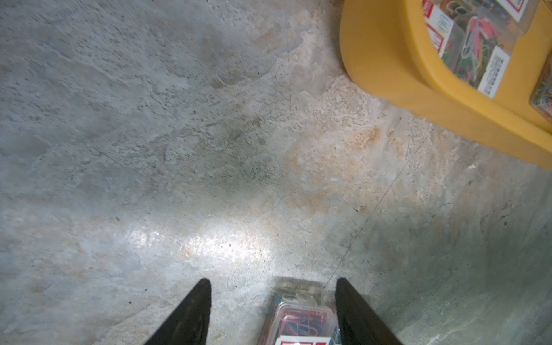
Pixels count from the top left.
end effector lateral offset to the yellow tray seen at (394, 63): Right 6.0 cm.
the yellow tray seen at (394, 63) vertical misalignment, end effector frame: Up 9.1 cm.
fingertips to the yellow tray seen at (394, 63) along approach axis: 4.7 cm.
